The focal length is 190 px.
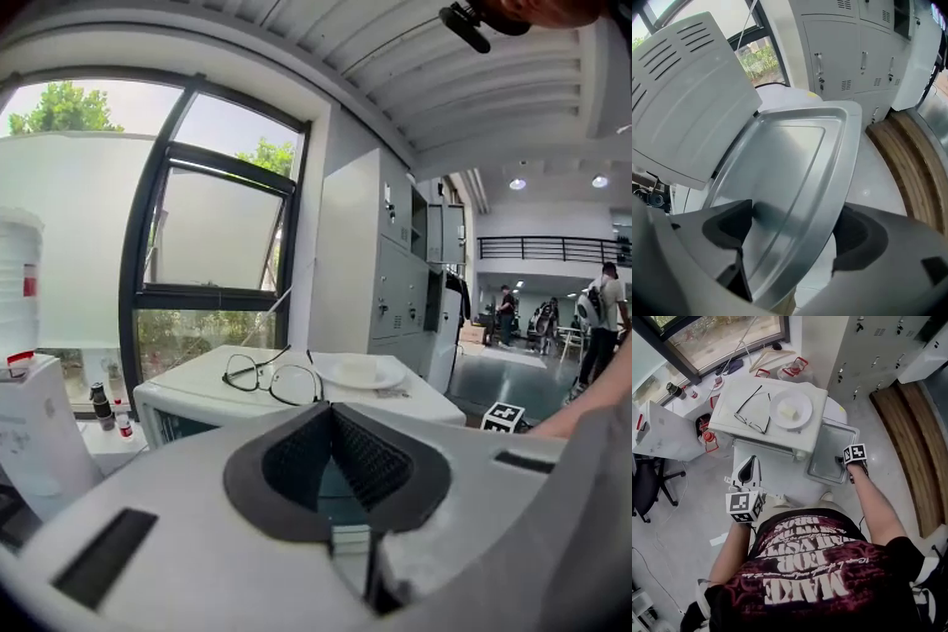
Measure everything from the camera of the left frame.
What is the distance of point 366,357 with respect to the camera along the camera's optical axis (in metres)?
0.378

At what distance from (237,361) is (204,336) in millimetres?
967

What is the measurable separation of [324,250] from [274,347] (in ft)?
2.544

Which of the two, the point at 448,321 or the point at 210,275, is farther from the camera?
the point at 448,321

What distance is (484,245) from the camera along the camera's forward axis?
4345mm

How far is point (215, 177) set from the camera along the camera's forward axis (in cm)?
91.5

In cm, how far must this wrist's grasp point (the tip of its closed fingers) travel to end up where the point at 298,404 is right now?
10.2

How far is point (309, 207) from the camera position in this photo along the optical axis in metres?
1.076

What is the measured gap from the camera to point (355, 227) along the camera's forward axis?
78.7 cm

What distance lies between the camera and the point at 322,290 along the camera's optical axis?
96.4 cm

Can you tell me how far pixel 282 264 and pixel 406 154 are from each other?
1792 mm

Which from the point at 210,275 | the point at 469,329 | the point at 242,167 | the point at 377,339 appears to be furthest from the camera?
the point at 469,329

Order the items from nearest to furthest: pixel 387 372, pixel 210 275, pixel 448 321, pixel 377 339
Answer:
pixel 387 372 < pixel 377 339 < pixel 210 275 < pixel 448 321

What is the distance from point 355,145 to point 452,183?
15.929 feet

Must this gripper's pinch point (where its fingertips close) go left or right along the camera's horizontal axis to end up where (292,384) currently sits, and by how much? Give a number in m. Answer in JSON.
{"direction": "left", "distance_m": 0.045}

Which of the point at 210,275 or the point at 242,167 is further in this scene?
the point at 210,275

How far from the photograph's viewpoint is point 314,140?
1.059 m

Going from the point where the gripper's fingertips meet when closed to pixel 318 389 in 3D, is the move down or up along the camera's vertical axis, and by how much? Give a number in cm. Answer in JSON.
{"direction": "down", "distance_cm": 4.4}

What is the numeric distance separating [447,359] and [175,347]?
2.062m

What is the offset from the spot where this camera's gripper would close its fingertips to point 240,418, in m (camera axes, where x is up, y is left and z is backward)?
(-0.055, 0.093, -0.063)

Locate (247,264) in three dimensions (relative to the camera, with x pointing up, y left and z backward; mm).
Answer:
(387, 510, -1314)

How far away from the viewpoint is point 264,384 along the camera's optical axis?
23.6 cm

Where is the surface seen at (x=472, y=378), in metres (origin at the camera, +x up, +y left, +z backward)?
(-0.841, -2.053, -1.921)

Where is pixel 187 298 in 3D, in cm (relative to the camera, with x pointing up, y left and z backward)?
(9.3, 69.2, -90.4)

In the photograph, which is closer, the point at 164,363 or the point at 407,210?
the point at 407,210

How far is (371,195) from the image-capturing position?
708 millimetres

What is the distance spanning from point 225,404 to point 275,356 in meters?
0.170
